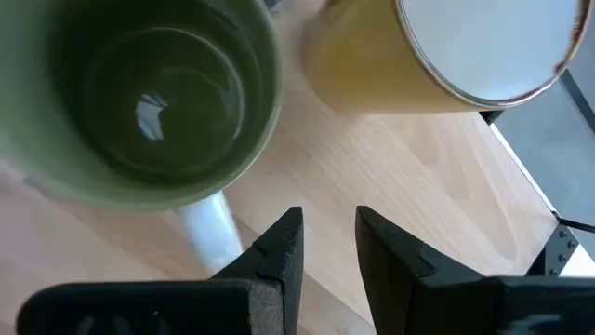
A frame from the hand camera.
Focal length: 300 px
- A point one quarter of the way from the olive green mug at (139, 93) toward the cream mug at (446, 46) lies on which side of the olive green mug at (139, 93), left or right?
A: right
B: left
- A
- If this photo were printed as a transparency, would the cream mug at (446, 46) appear on the left or right when viewed face-down?
A: left
B: right
- A
- For a time-of-flight sensor at the lens, would the olive green mug at (139, 93) or the cream mug at (446, 46) return its echo later? Choose the cream mug at (446, 46) or the olive green mug at (139, 93).
A: the cream mug
B: the olive green mug
- B
